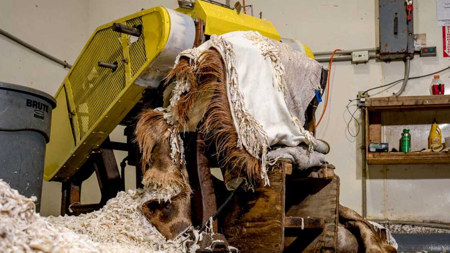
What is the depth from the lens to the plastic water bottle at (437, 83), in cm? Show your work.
Opposite edges: (437, 74), (437, 95)
Actual size parallel to the image plane ≈ 16.4 cm
Apparent size = 95 - 74 = 21 px
Focal length ≈ 440 px
Distance = focal length * actual size / apparent size = 440 * 16.4 / 21 = 343.6 cm
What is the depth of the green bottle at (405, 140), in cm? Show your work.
Opposite edges: (405, 128), (404, 152)
Actual size parallel to the image plane ≈ 19.1 cm
Apparent size = sqrt((405 - 404)^2 + (152 - 128)^2) = 24 px
Distance = focal length * actual size / apparent size = 440 * 19.1 / 24 = 350.2 cm
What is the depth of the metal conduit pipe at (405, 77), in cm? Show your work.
Opposite edges: (410, 57), (397, 96)
Actual size parallel to the image plane ≈ 34.0 cm
Apparent size = sqrt((410 - 397)^2 + (96 - 57)^2) = 41 px
Distance = focal length * actual size / apparent size = 440 * 34.0 / 41 = 364.9 cm
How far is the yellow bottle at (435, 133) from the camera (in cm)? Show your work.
Opposite edges: (435, 118), (435, 146)
Actual size parallel to the image plane ≈ 22.3 cm
Apparent size = 146 - 118 = 28 px
Distance = focal length * actual size / apparent size = 440 * 22.3 / 28 = 350.4 cm
